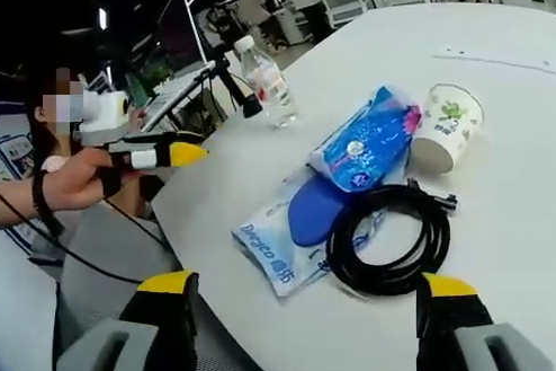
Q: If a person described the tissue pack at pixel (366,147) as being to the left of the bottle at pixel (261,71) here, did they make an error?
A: yes
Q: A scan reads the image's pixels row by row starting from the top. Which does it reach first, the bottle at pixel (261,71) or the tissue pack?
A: the bottle
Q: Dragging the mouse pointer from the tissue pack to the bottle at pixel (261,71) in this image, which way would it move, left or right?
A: left
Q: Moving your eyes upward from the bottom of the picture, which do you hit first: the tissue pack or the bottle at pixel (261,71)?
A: the tissue pack
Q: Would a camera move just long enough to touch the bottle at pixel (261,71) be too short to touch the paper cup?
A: no
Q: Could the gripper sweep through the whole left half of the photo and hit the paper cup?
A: no
